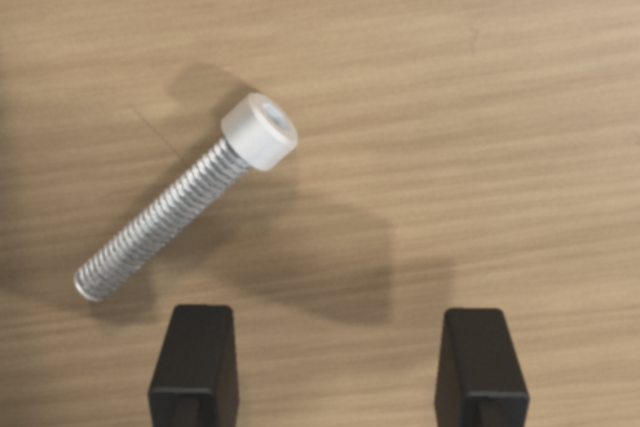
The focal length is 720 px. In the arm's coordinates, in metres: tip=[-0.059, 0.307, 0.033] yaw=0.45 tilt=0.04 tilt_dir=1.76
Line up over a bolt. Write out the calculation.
Bolt: pixel (192, 192)
Where the gripper would land: (336, 304)
Gap right in the image ≈ -0.027 m
Gap up in the image ≈ 0.032 m
Image right, in the arm's axes = (cos(yaw), sin(yaw)) = (cos(0.45), sin(0.45)) = (0.900, 0.435)
Image up, in the arm's axes = (-sin(yaw), cos(yaw)) = (-0.435, 0.900)
Move = gap right × image right + gap up × image up = -0.027 × (0.900, 0.435) + 0.032 × (-0.435, 0.900) = (-0.038, 0.017) m
Target = tip + move = (-0.059, 0.307) + (-0.038, 0.017) = (-0.097, 0.324) m
Distance to move = √((-0.038)² + 0.017²) = 0.042 m
Lined up before moving (within 0.02 m)? 0.042 ≥ 0.02, so no
